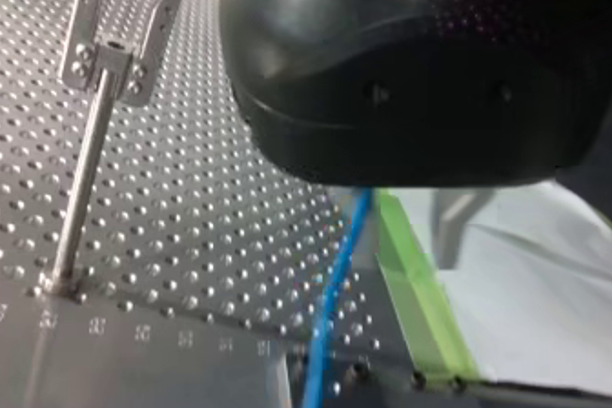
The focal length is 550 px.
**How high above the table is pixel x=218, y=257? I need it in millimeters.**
approximately 0 mm

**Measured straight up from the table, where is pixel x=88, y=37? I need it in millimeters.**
approximately 124 mm

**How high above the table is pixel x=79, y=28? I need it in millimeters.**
approximately 126 mm

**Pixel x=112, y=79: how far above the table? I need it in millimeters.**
approximately 111 mm

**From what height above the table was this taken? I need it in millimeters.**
approximately 210 mm

